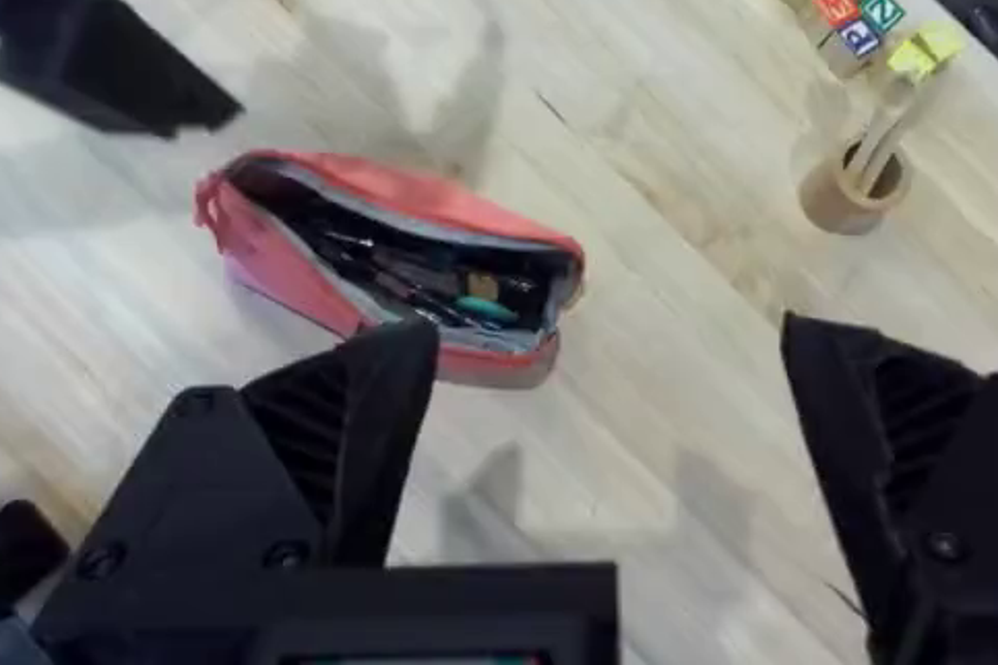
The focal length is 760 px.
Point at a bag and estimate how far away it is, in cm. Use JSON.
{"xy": [267, 222], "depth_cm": 42.0}
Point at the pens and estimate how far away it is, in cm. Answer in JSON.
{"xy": [381, 263], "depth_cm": 47.8}
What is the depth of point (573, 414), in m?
0.51
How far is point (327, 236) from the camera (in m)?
0.46
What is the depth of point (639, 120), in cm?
56.5
